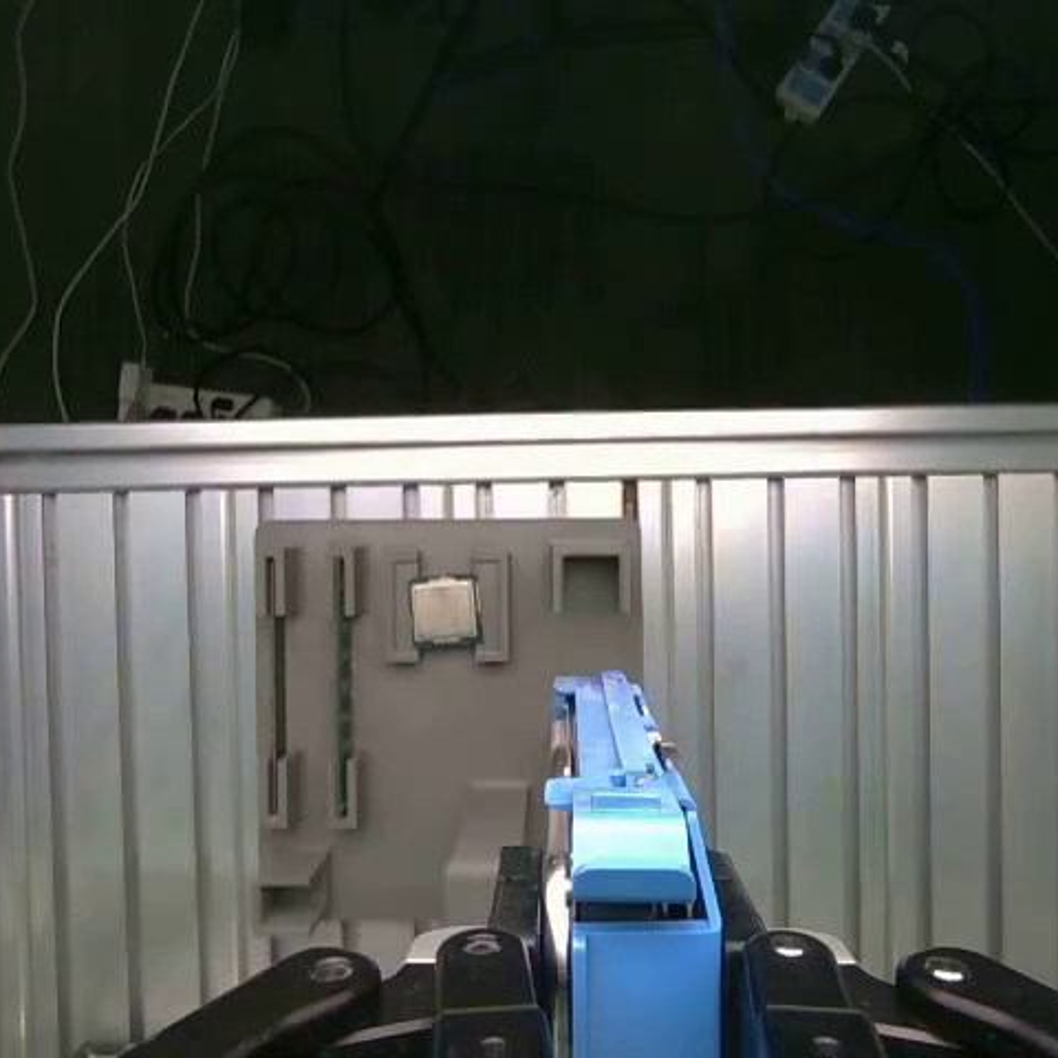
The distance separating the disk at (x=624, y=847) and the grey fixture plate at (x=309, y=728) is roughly 371 millimeters.
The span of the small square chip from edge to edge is 35 millimeters.
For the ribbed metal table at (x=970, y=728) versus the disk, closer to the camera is the disk.
